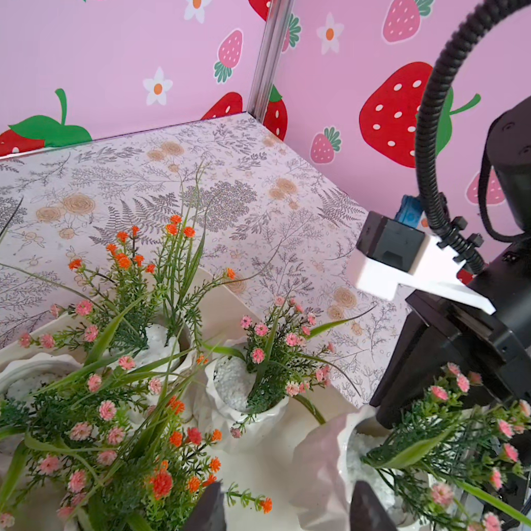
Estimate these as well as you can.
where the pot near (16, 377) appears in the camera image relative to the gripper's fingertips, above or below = above
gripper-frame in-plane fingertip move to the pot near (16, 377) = 21.4 cm left and 8.5 cm down
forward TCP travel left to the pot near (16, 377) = 15.2 cm
